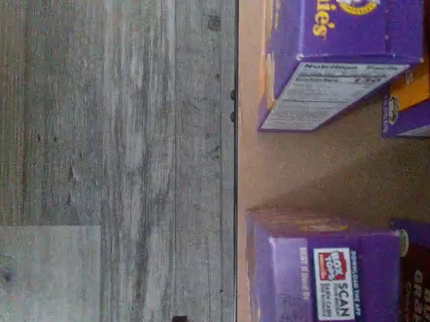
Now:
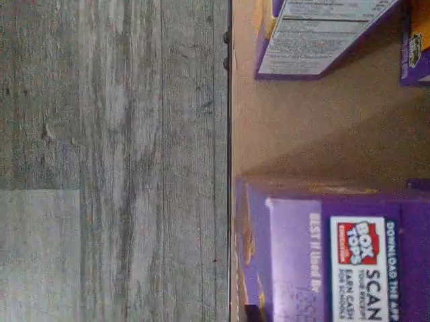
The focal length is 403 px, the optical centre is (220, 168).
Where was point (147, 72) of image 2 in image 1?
[162, 121]
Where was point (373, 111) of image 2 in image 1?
[359, 160]
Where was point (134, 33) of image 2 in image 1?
[151, 87]
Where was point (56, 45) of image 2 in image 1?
[83, 98]
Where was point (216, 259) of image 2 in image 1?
[222, 289]
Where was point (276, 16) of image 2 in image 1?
[276, 98]
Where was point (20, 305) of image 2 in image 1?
out of view
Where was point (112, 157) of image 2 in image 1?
[130, 196]
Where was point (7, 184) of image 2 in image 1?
[36, 221]
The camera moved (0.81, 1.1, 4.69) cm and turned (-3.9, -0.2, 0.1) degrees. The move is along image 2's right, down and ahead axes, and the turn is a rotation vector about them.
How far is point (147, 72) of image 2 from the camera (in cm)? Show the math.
Same point in image 1: (162, 121)
Lens distortion: small
With the camera's turn undone = (162, 121) rotated by (3.9, 0.2, -0.1) degrees = (163, 93)
Parallax in y = 93 − 72 = 21 px
Pixels from centre = 93 − 168 = -75 px
Depth = (focal length × move down − pixels from centre × move ahead) / parallax = (403 × 1.1 − (-75) × 4.69) / 21 = (443.3 − (-351.75)) / 21 = 795.05 / 21 = 37.9 cm
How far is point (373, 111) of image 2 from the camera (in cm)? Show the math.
Same point in image 1: (359, 160)
Lens distortion: small
With the camera's turn undone = (359, 160) rotated by (3.9, 0.2, -0.1) degrees = (361, 132)
Parallax in y = 132 − 111 = 21 px
Pixels from centre = 132 − 168 = -36 px
Depth = (focal length × move down − pixels from centre × move ahead) / parallax = (403 × 1.1 − (-36) × 4.69) / 21 = (443.3 − (-168.84)) / 21 = 612.14 / 21 = 29.1 cm
